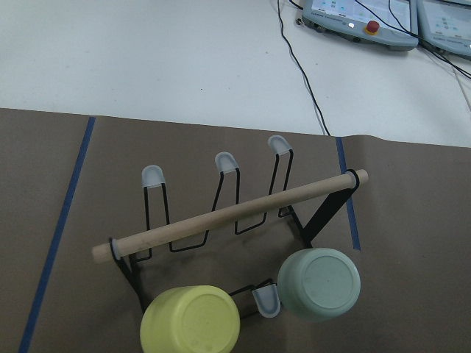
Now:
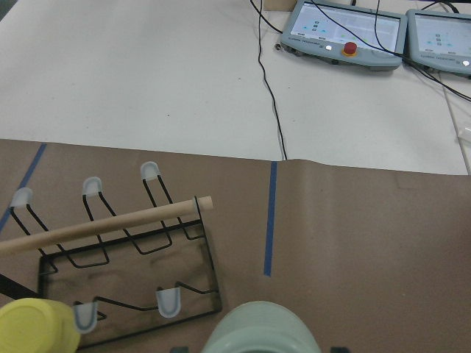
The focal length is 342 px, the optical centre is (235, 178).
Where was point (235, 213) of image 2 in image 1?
hidden
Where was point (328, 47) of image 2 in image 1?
[351, 24]
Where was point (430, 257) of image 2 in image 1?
out of view
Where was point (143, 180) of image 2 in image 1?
[277, 155]
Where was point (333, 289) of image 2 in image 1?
[418, 258]
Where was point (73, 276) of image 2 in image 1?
[166, 261]
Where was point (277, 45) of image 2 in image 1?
[298, 20]
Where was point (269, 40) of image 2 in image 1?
[288, 13]
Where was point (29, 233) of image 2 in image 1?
[102, 217]
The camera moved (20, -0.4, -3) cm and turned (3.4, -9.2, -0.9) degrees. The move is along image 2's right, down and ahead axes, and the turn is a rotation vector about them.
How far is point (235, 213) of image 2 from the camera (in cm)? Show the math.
Same point in image 1: hidden, so can't triangulate
Depth: about 52.2 cm
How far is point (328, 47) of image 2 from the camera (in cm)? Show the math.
Same point in image 1: (351, 24)
Lens distortion: small
Without the rotation = (351, 24) rotated by (-3.4, 9.2, 0.9) degrees = (415, 40)
Shift in x = 415 - 328 = 87 px
Pixels from centre = 415 - 235 = 180 px
Depth = (focal length * move right - pixels from centre * move ahead) / shift = (342 * 20 - 180 * (-3)) / 87 = (6840 - (-540)) / 87 = 7380 / 87 = 84.8 cm
